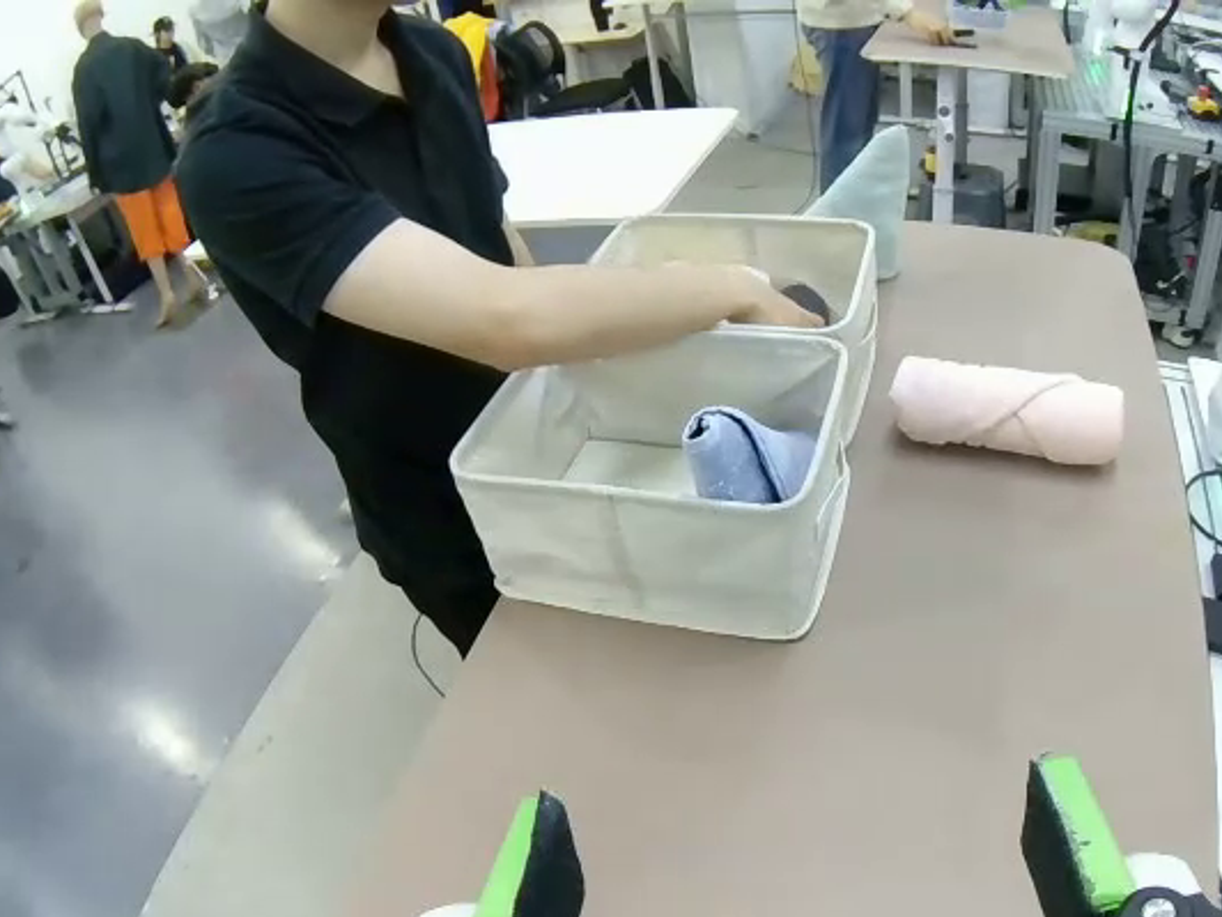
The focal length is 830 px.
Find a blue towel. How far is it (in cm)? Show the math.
Position in the image: (743, 460)
Edge pixels: (731, 499), (757, 420)
Size in pixels = √((757 − 731)² + (499 − 420)²) = 83 px
True size ≈ 5.8 cm
Depth = focal length × true size / size in pixels = 830 × 5.8 / 83 = 58.0 cm
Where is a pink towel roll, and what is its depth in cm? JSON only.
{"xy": [1064, 419], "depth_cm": 70.4}
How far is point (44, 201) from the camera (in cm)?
307.3
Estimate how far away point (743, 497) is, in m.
0.578
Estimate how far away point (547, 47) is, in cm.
326.1
